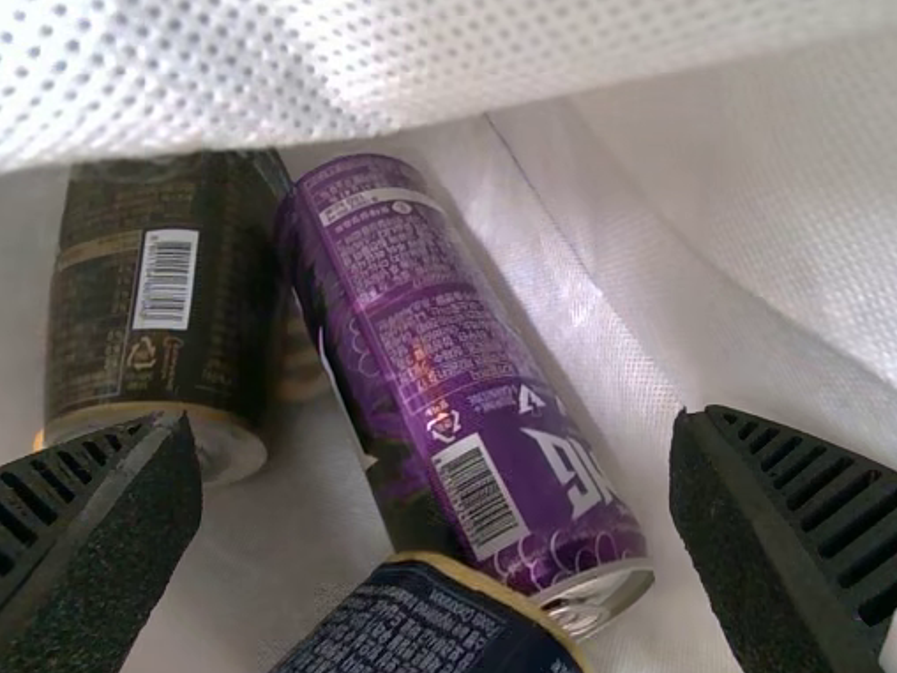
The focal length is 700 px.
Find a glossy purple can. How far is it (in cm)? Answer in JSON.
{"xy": [449, 368], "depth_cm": 16.9}
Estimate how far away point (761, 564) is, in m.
0.080
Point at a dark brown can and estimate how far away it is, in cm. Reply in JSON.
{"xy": [158, 299], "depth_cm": 20.1}
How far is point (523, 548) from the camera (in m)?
0.147
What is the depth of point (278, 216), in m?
0.220
